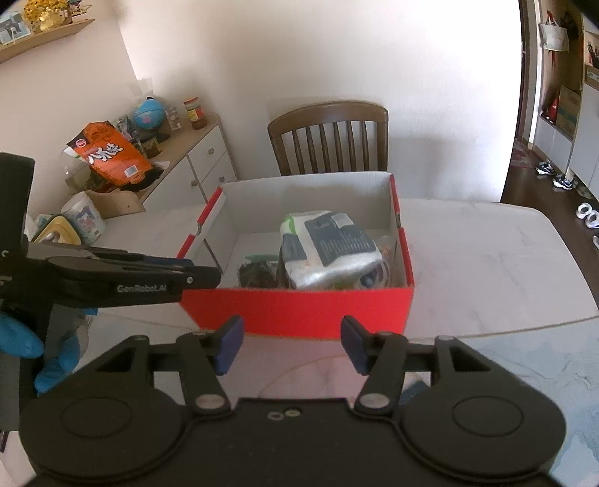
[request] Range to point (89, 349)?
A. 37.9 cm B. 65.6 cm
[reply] A
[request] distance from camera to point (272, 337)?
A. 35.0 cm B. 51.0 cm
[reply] A
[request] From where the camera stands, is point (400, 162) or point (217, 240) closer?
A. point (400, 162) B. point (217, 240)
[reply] B
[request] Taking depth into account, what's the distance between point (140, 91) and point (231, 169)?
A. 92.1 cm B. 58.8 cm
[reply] B
